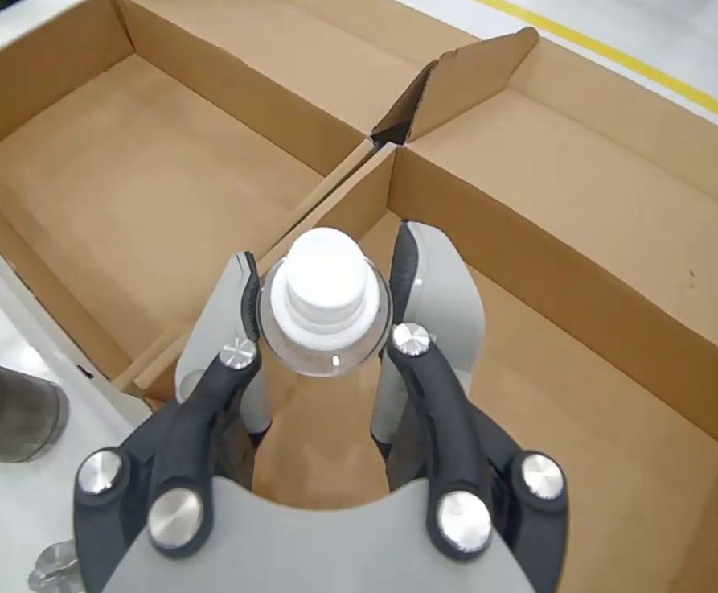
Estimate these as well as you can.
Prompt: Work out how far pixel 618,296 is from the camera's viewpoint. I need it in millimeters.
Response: about 228 millimeters

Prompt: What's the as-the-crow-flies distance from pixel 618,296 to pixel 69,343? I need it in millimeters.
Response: about 297 millimeters

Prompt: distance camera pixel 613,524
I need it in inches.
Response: about 9.3 inches

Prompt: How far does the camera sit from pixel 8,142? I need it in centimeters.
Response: about 31.7 centimeters

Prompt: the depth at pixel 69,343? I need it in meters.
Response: about 0.183 meters

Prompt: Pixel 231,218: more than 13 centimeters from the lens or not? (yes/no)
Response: yes

